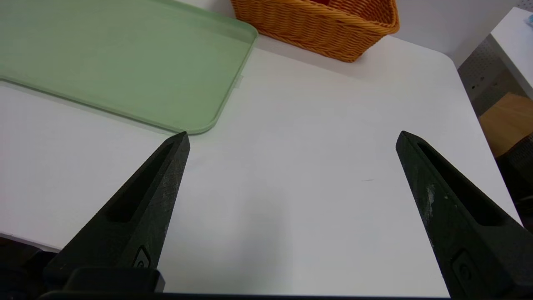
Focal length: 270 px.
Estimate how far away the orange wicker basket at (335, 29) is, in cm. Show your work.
Real span ≈ 22.2 cm
Edge pixels: (258, 31), (397, 31)
Apparent span = 397 - 258 = 139 px
Distance = focal length * real span / apparent span = 270 * 22.2 / 139 = 43.1 cm
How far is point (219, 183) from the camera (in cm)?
28.2
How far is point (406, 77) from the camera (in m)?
0.49
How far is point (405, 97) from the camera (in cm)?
45.0
